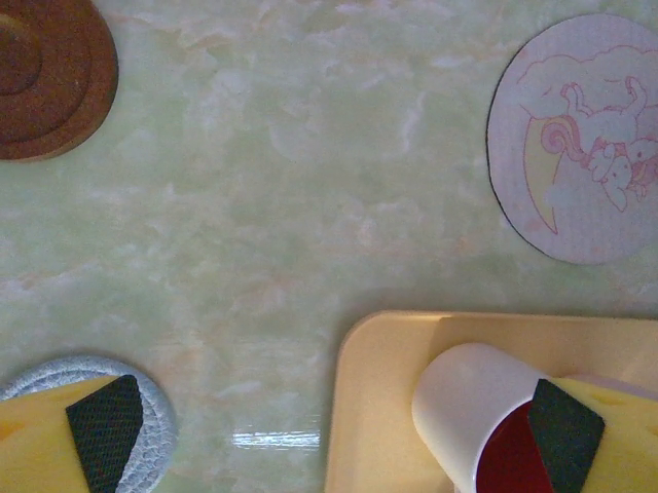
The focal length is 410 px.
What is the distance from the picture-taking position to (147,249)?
238 millimetres

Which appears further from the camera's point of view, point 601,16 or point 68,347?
point 601,16

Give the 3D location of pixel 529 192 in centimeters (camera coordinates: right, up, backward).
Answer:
(14.3, 3.8, -28.5)

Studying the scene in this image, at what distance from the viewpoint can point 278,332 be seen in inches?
10.20

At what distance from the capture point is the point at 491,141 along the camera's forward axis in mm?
277

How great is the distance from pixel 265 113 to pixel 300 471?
0.235 meters

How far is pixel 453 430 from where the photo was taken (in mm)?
220

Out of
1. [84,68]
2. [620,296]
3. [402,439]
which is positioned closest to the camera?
[84,68]

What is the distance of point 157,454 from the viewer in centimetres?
24.8

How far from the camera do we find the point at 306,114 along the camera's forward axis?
24.9cm

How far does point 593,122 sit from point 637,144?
0.043 m

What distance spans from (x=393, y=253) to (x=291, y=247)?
0.068m

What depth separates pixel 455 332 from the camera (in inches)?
11.06

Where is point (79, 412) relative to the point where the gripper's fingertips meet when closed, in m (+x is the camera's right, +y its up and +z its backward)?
(-0.049, -0.002, 0.018)

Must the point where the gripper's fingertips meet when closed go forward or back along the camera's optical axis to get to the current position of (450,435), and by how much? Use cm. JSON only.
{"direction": "forward", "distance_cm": 12.7}

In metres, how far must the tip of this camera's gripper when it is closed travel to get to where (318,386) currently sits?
0.184

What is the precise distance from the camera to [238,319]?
0.831ft

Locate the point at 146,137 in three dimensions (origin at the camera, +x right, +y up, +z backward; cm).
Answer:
(-10.6, 6.3, -23.3)

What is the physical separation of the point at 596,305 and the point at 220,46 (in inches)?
12.75

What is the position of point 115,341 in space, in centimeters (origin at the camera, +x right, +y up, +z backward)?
(-12.7, -5.7, -23.9)

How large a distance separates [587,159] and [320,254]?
8.23 inches

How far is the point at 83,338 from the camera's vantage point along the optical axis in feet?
0.773

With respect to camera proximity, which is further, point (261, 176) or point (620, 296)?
point (620, 296)

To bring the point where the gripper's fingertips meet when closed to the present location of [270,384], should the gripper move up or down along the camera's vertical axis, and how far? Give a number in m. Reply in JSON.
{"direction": "down", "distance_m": 0.060}

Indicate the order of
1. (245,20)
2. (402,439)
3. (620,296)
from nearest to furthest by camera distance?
(245,20) < (402,439) < (620,296)

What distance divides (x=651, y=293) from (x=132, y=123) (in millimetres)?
394
